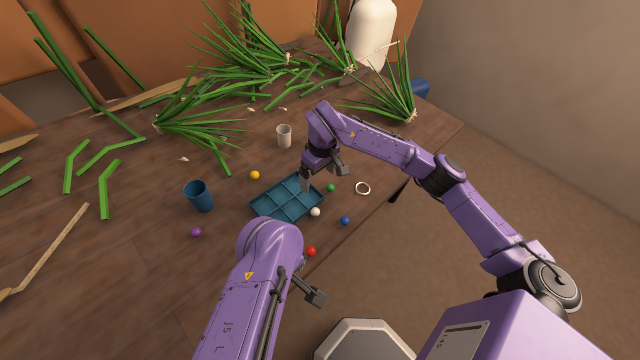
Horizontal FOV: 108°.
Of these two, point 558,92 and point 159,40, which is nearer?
point 159,40

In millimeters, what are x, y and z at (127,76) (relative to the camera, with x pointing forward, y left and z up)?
(1243, 1013, 544)

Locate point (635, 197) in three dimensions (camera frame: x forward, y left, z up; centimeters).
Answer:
(186.1, -248.5, -13.8)

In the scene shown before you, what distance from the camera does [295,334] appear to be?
1300mm

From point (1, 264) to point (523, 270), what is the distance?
4.279 feet

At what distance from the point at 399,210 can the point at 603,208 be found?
1812 millimetres

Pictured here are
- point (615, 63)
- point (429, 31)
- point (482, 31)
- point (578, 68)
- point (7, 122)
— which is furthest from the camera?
point (429, 31)

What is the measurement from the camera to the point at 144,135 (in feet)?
3.24

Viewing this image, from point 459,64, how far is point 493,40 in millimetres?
308

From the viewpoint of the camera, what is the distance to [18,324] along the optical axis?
59.3cm

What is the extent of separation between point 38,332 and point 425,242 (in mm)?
1822

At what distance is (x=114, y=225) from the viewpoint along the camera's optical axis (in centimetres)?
75.9

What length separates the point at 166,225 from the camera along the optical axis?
0.77 meters

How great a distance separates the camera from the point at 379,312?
1.40 m

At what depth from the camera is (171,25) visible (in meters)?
1.19

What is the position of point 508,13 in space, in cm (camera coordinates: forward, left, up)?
(183.1, -146.0, 129.0)

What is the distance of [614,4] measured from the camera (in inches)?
57.89

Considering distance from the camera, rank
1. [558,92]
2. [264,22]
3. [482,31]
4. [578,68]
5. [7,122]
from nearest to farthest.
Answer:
[7,122]
[264,22]
[578,68]
[558,92]
[482,31]

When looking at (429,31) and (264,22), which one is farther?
(429,31)

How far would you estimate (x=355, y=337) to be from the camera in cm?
110.6

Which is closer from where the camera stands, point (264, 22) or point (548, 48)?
point (264, 22)

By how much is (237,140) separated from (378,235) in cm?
116.7

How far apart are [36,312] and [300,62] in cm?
143.4
